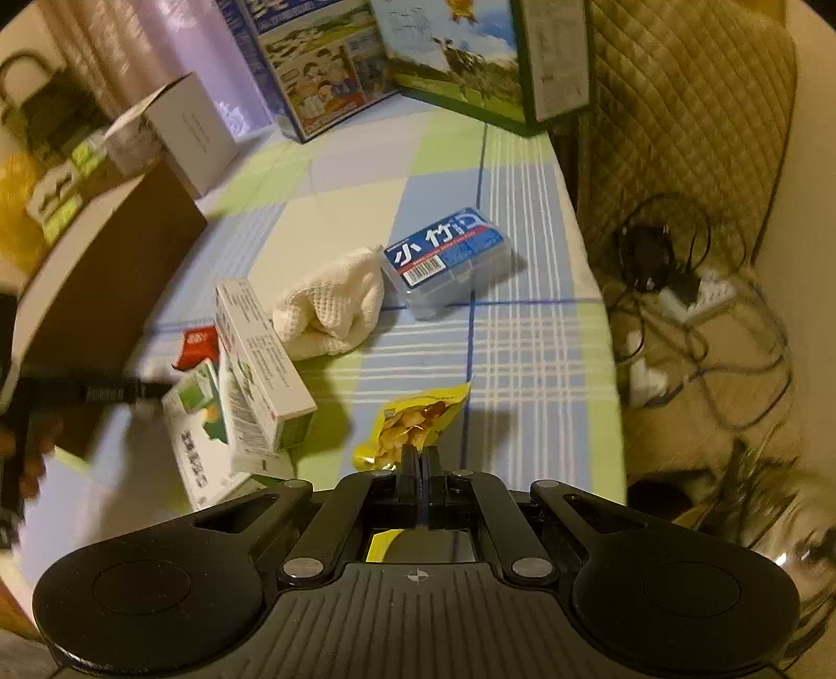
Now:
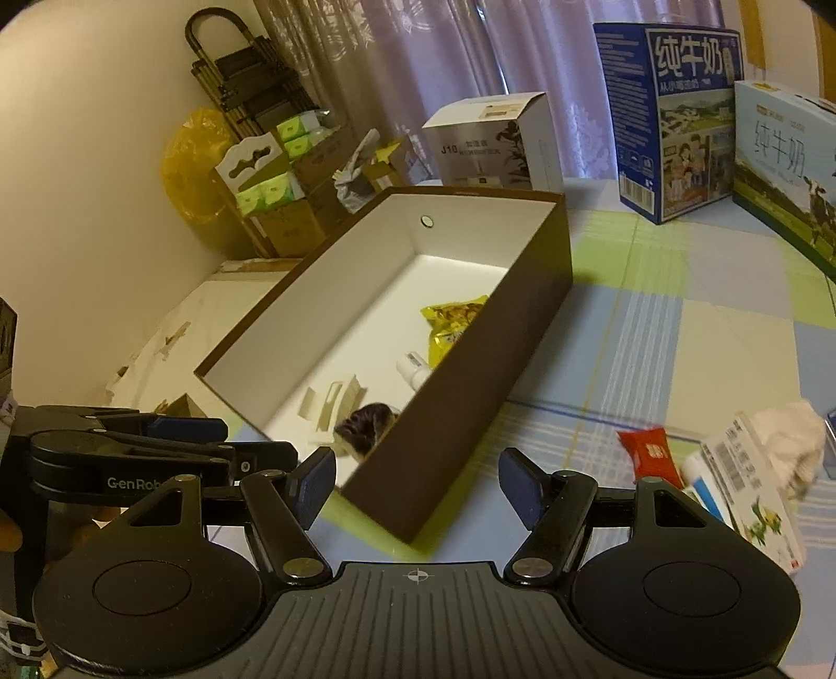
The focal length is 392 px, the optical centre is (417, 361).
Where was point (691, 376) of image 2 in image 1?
[266, 265]
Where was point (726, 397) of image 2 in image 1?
[294, 272]
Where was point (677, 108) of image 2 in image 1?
[287, 36]
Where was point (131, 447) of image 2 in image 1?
on the gripper
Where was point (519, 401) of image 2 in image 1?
[146, 331]
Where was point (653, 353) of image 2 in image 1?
[242, 258]
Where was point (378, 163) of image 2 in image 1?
hidden
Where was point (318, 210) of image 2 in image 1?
hidden
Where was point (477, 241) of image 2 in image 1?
hidden
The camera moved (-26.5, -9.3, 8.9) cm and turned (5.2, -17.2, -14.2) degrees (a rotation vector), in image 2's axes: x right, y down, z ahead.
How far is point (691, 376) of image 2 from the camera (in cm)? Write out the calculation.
Same point in image 1: (266, 265)
Lens distortion: too large to triangulate
Depth ≈ 29.7 cm
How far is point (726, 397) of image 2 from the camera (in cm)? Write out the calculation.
Same point in image 1: (294, 272)
Lens distortion: too large to triangulate
Depth ≈ 26.9 cm
